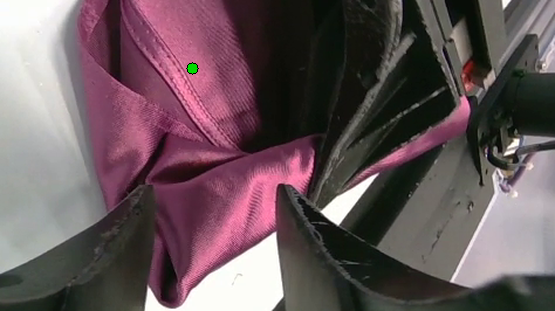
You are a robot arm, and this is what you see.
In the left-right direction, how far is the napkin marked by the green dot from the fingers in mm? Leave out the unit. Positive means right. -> -5
